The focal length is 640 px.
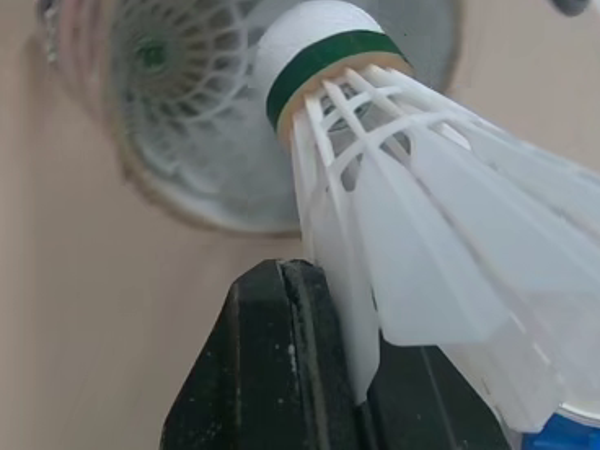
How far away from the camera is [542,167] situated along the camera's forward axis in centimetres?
7.7

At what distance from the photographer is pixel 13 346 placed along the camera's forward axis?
0.20m

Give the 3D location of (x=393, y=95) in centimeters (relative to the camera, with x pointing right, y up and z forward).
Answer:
(1.3, 1.8, 9.1)

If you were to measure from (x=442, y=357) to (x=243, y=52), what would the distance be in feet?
0.30

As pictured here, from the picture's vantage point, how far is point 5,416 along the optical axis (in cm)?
19.3

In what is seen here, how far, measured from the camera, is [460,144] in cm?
8.6

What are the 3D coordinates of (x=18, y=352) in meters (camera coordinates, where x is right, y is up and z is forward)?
(-0.090, -0.041, 0.199)

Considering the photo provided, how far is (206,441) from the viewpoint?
0.197 feet

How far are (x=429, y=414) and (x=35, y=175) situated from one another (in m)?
0.19

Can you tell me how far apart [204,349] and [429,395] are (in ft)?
0.08

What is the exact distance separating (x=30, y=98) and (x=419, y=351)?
0.632 ft

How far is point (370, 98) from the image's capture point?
90 millimetres

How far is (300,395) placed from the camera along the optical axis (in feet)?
0.20

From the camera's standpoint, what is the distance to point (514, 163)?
0.259 feet

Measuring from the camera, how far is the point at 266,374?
62 millimetres

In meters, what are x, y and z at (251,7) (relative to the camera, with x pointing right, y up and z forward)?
(-0.010, 0.046, 0.135)

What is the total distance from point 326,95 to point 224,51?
0.168ft

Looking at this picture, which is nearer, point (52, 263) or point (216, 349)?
point (216, 349)
